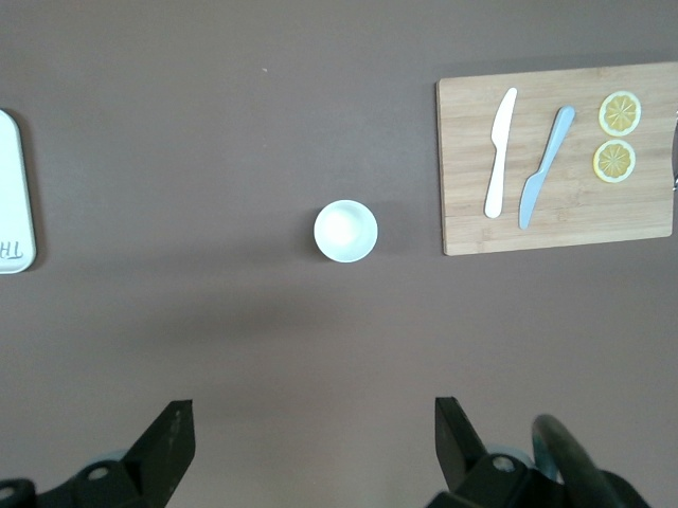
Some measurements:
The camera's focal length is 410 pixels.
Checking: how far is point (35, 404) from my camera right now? Measured from the camera, point (35, 404) is 0.595 meters away.
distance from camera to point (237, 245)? Looking through the camera, point (237, 245) is about 0.575 meters away.
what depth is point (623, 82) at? Measured from the camera, point (623, 82) is 0.555 meters away.
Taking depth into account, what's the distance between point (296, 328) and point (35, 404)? Between point (296, 328) and point (35, 404), the distance is 0.399 meters.
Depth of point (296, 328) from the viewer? The camera's distance to point (296, 328) comes out to 0.596 meters.
